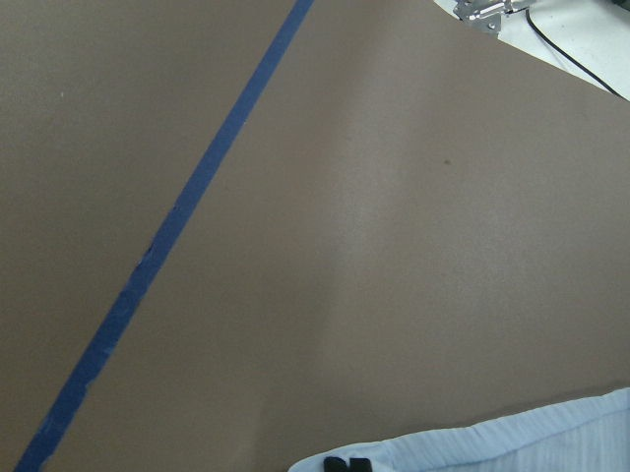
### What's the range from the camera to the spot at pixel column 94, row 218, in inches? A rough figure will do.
8

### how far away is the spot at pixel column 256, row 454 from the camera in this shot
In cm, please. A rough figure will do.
19

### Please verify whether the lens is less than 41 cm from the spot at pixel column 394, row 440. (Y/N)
Y

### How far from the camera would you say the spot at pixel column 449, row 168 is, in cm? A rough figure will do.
27

